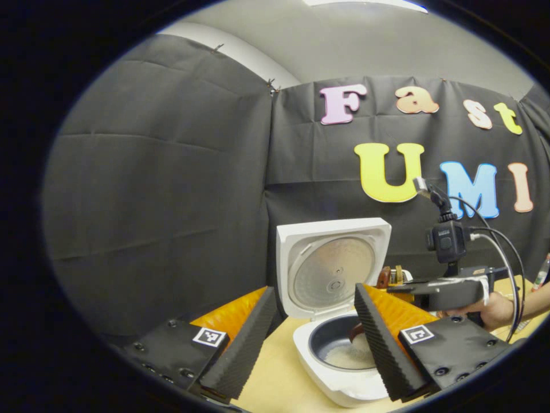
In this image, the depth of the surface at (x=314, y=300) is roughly 34.9 cm.
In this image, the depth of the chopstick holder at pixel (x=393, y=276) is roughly 48.7 cm.
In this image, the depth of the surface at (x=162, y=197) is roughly 60.4 cm.
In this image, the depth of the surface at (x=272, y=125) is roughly 109.3 cm.
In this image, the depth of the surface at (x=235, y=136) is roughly 88.2 cm.
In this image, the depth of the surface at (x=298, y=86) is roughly 101.8 cm.
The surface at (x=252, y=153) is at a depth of 98.3 cm.
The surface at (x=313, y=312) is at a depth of 35.7 cm.
